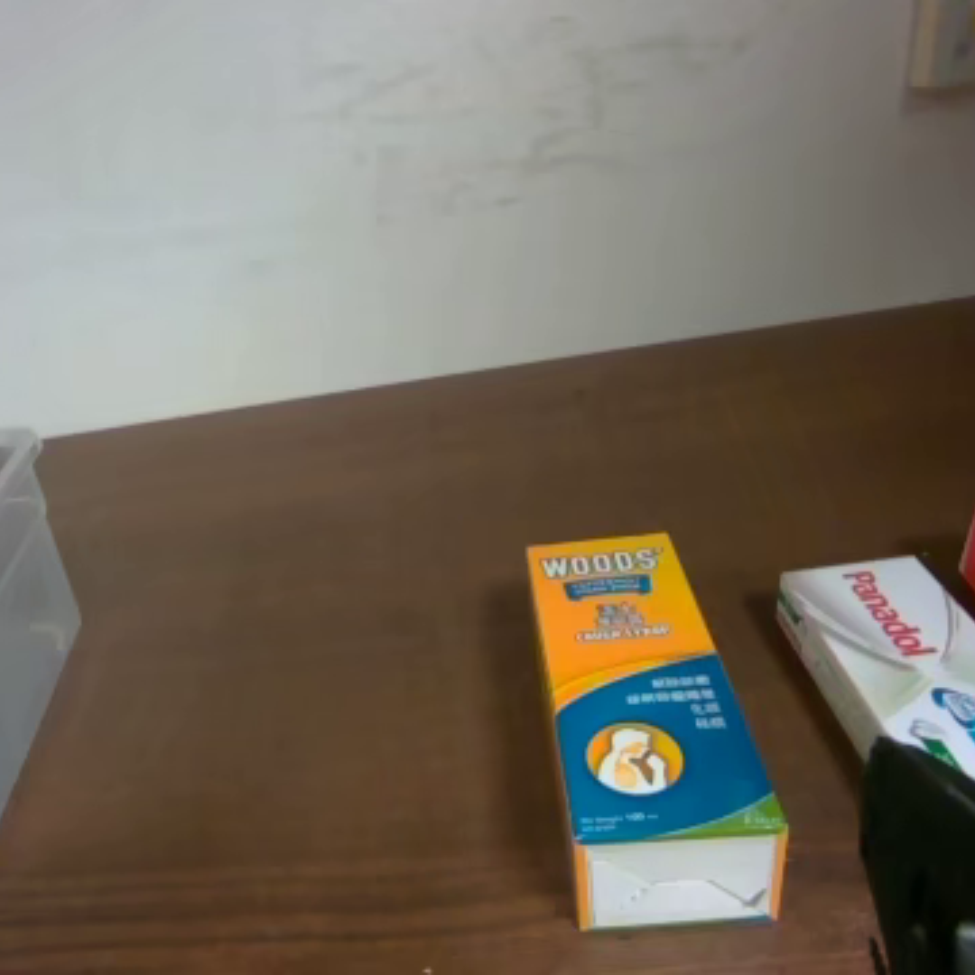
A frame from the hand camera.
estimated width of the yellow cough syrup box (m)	0.055
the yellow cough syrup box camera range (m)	0.239
